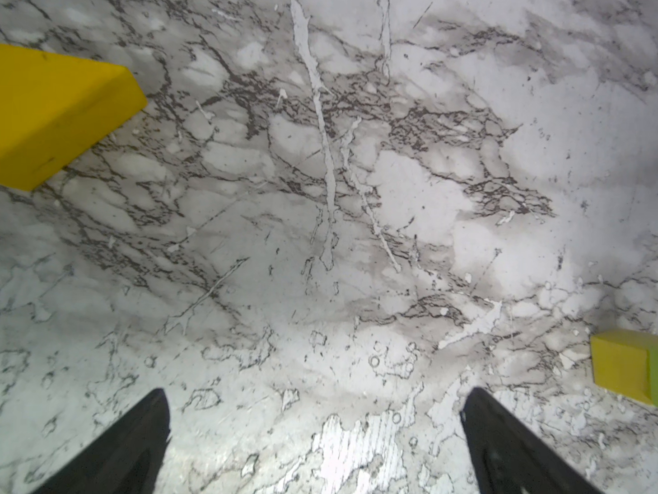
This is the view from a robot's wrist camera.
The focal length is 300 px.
Query: Is the yellow cube at (619, 348) positioned to the left or right of the gripper in this frame?
Result: Right.
Query: tcp to the yellow cube at (619, 348) along the approach axis, how far
Use centimetres.
Result: 6.9 cm.
